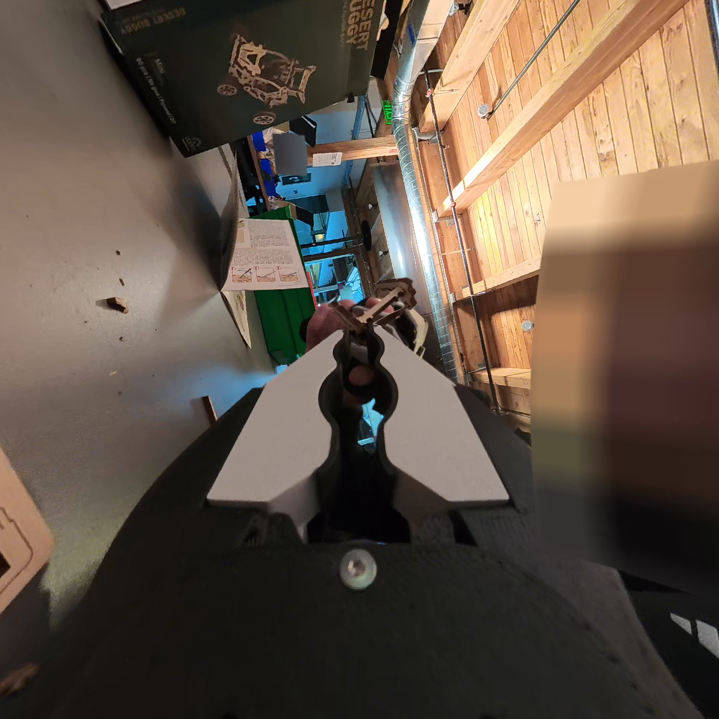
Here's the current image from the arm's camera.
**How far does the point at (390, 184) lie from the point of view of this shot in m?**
4.91

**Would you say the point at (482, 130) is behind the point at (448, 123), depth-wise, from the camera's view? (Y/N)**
N.

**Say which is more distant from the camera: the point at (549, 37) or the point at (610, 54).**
point at (549, 37)

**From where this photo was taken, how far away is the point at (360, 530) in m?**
0.39

